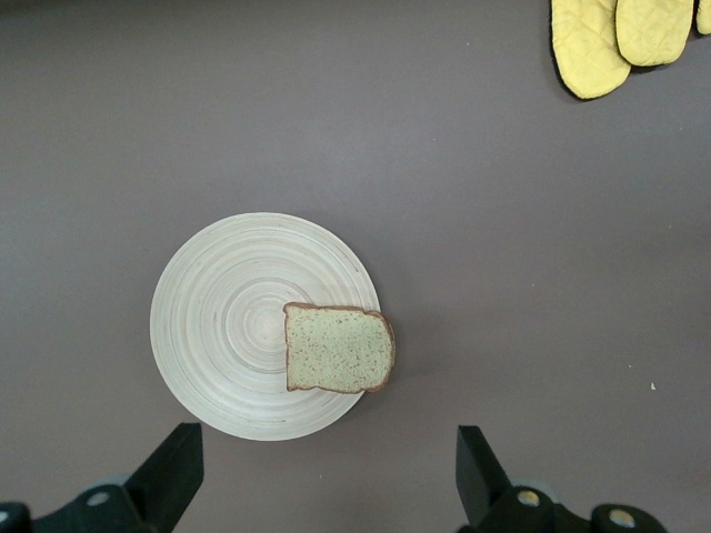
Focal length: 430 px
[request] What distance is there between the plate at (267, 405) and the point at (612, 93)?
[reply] Around 61.3 centimetres.
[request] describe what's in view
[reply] A slice of bread sits partly over the edge of a round whitish plate on a grey surface, with yellow quilted items at the top right and two black gripper fingers at the bottom.
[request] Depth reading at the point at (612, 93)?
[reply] Roughly 55.4 centimetres from the viewpoint.
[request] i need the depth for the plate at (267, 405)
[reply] The plate at (267, 405) sits about 57.9 centimetres away.
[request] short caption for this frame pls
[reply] Bread slice on a round plate
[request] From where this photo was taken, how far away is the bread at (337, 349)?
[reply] I'd estimate 54.3 centimetres.
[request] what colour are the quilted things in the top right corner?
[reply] They're yellow.
